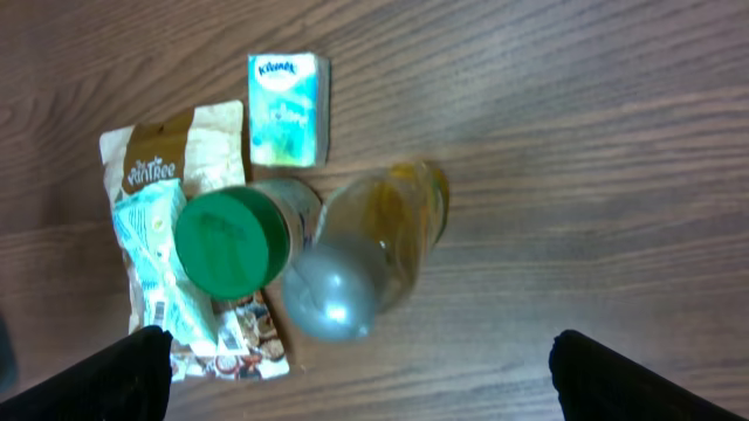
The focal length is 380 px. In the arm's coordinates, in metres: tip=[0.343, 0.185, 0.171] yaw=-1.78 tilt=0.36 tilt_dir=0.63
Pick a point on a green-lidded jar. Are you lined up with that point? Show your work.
Green-lidded jar: pixel (246, 223)
Going straight down, the gripper lands at: (402, 285)
Error right in the picture ≈ -0.101 m
Error up in the picture ≈ 0.002 m
Picture right, in the arm's axes = (cos(yaw), sin(yaw)) = (cos(-1.78), sin(-1.78)) = (-0.208, -0.978)
Picture up, in the arm's axes = (-sin(yaw), cos(yaw)) = (0.978, -0.208)
Move = error right × picture right + error up × picture up = -0.101 × (-0.208, -0.978) + 0.002 × (0.978, -0.208) = (0.023, 0.098) m
Target = tip + move = (0.343, 0.185) + (0.023, 0.098) = (0.366, 0.283) m
Distance to move = √(0.023² + 0.098²) = 0.101 m
Lined up (within 0.02 m)? 0.101 ≥ 0.02, so no
